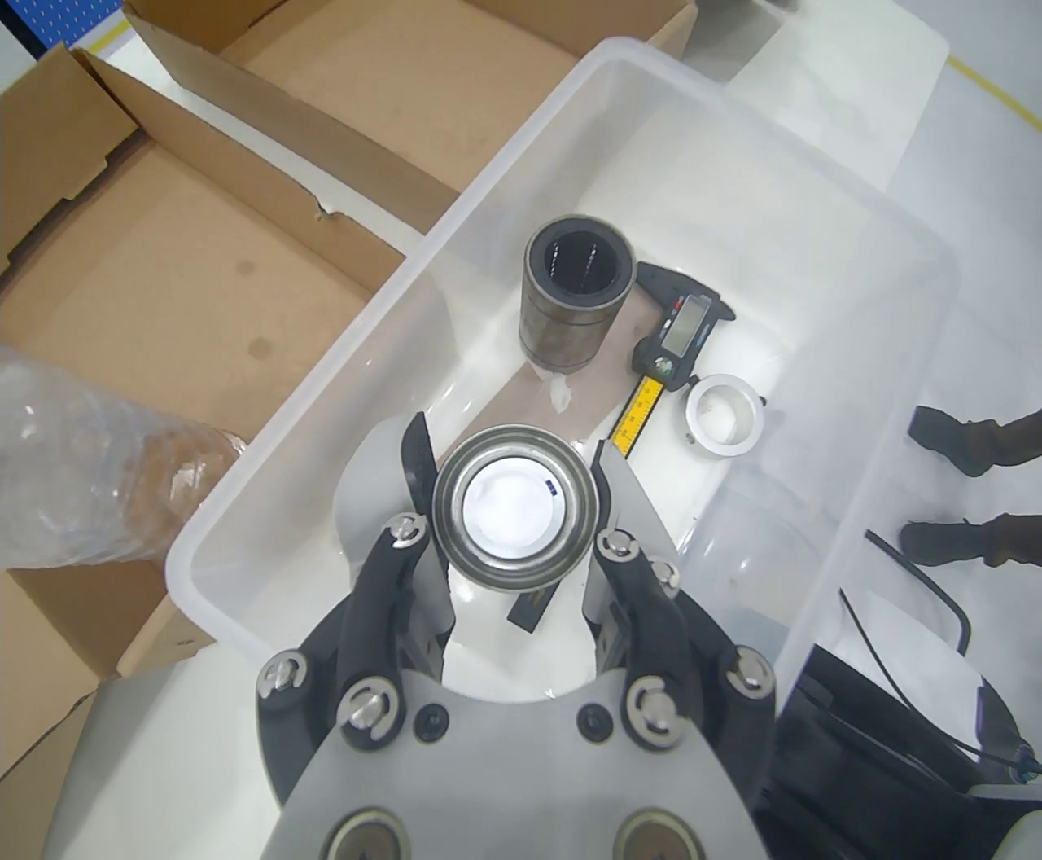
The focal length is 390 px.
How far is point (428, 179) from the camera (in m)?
0.19
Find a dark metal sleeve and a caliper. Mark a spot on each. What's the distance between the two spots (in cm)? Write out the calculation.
Dark metal sleeve: at (577, 298), depth ≈ 17.1 cm
Caliper: at (680, 335), depth ≈ 23.1 cm
Difference in the image plane ≈ 7.1 cm
Depth difference = 23.1 - 17.1 = 6.0 cm
Straight-line distance = sqrt(difference in the image plane^2 + depth difference^2) = sqrt(7.1^2 + 6.0^2) = 9.3 cm
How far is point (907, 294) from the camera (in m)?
0.17
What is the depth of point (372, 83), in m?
0.28
